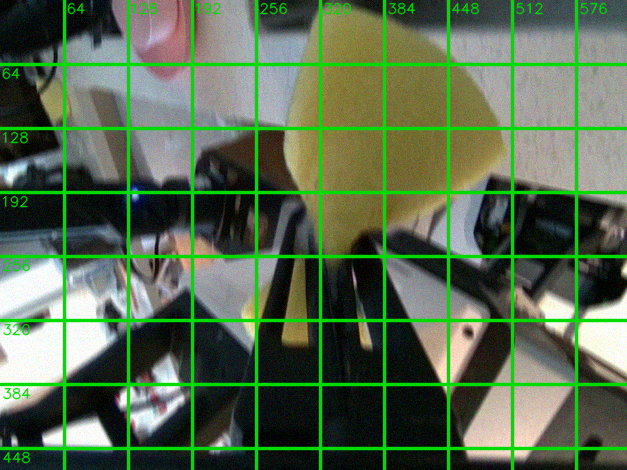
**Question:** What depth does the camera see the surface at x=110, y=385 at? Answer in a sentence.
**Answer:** I'd estimate 0.291 m.

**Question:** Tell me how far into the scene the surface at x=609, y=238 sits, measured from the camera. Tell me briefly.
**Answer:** 0.955 m, roughly.

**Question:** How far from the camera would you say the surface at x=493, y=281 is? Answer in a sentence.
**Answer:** Its depth is about 0.526 m.

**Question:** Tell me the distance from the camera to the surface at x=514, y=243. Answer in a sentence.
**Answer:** It's 0.961 m away.

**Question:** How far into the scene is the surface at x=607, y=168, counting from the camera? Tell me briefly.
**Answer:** About 0.274 m.

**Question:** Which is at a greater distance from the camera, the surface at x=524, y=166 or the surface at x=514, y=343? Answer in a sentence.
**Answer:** The surface at x=514, y=343 lies farther out.

